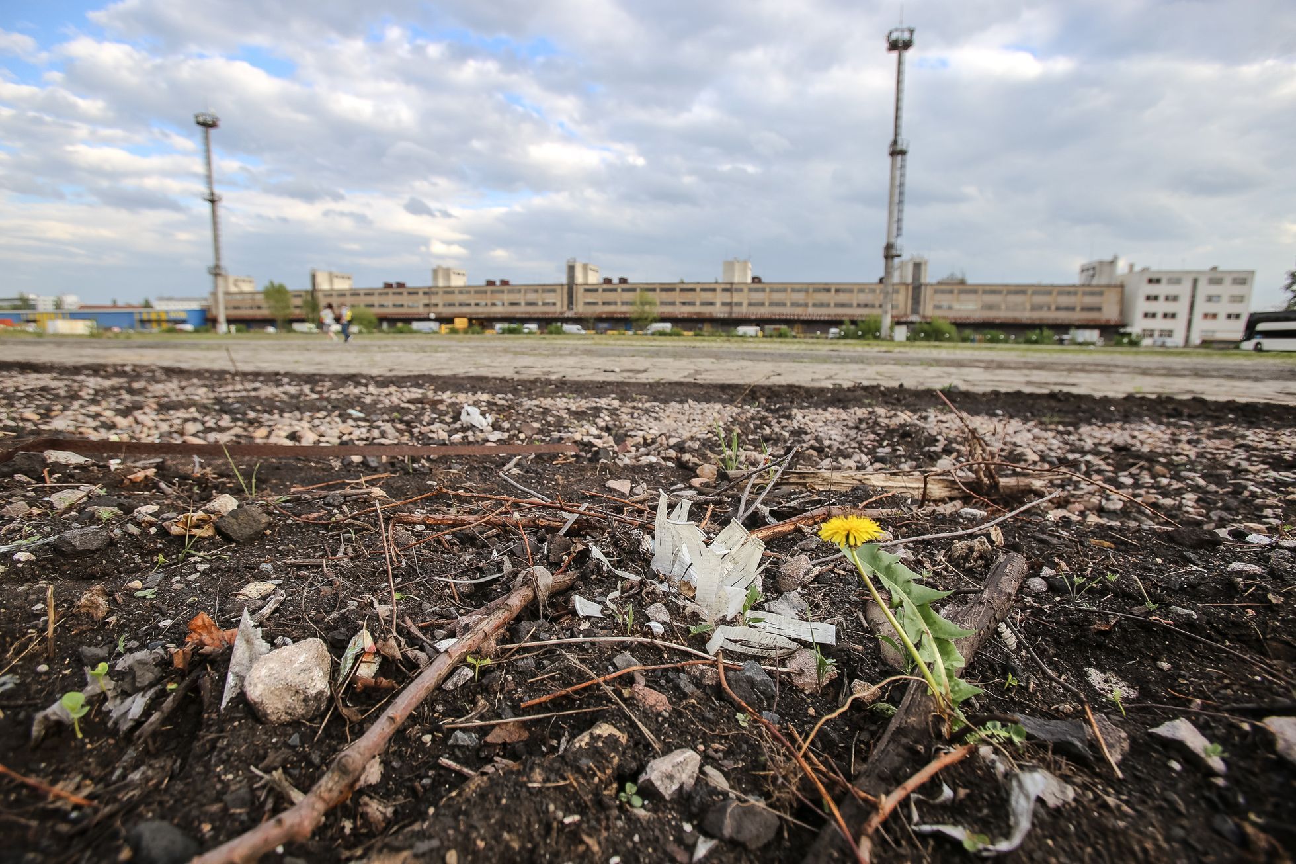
**Estimate the distance between the camera and the white plastic debris near (1016,812).
a) 16.5 inches b) 11.2 inches c) 7.7 inches d) 5.2 inches**
b

**is the gray rock near (289,683) further away than 30 inches from cam
a) Yes b) No**
b

**what depth is the red-brown branch near (371,741) at
a) 6.7 inches b) 12.0 inches**
b

**Estimate depth: the dandelion stem near (897,627).
a) 24.2 inches b) 6.9 inches c) 3.7 inches d) 13.0 inches**
d

**I need to know if the brown stick near (607,679) is closer than 28 inches to the camera.
a) No b) Yes**
b

**How far does the white plastic debris near (1016,812) sit from the brown stick near (607,679)?
a) 3.6 inches b) 15.7 inches c) 7.5 inches**
c

